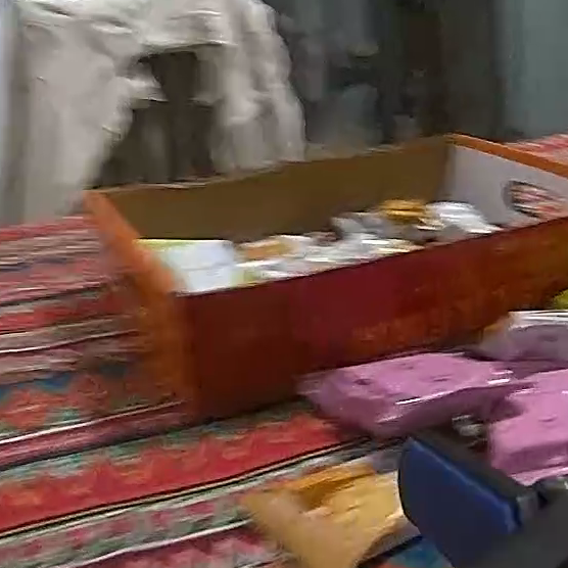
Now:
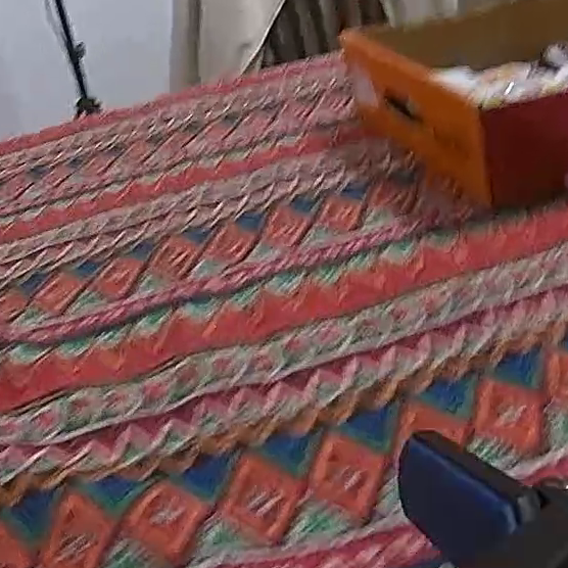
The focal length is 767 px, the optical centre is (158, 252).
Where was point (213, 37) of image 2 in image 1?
[34, 176]
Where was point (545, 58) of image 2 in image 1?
[334, 228]
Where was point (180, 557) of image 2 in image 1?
out of view
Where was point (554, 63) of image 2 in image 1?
[343, 235]
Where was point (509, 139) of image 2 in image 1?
[221, 336]
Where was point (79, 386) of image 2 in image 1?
out of view
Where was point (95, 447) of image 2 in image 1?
out of view
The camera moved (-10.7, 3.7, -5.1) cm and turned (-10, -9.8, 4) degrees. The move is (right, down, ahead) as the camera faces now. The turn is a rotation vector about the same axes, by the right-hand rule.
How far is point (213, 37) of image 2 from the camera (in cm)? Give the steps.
In image 1: (34, 176)
Lens distortion: too large to triangulate
Estimated depth ≈ 135.7 cm
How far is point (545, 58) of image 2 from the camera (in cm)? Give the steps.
In image 1: (334, 228)
Lens distortion: too large to triangulate
Estimated depth ≈ 60.4 cm
